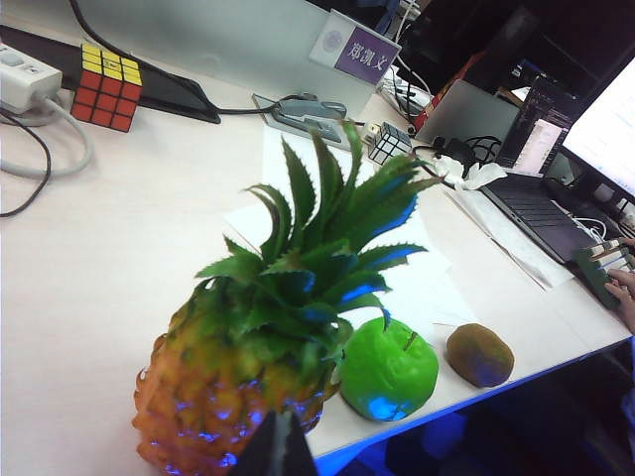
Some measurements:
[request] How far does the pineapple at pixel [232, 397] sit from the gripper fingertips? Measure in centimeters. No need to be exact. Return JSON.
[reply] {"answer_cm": 12}
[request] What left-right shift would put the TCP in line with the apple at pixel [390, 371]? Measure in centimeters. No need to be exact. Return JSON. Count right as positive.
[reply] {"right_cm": 6}
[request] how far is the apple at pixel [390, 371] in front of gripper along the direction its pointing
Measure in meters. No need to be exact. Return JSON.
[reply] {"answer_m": 0.18}
